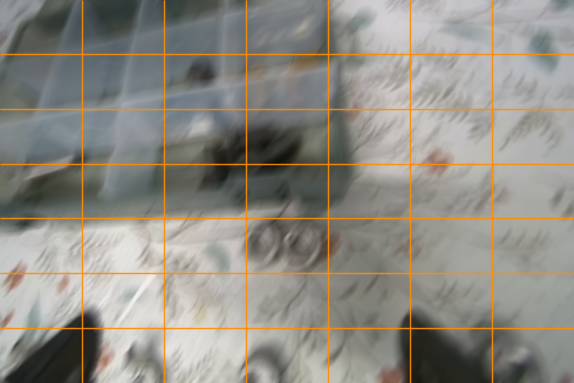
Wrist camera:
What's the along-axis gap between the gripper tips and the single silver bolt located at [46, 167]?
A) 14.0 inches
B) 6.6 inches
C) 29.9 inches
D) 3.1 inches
B
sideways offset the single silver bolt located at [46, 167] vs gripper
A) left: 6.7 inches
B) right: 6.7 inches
A
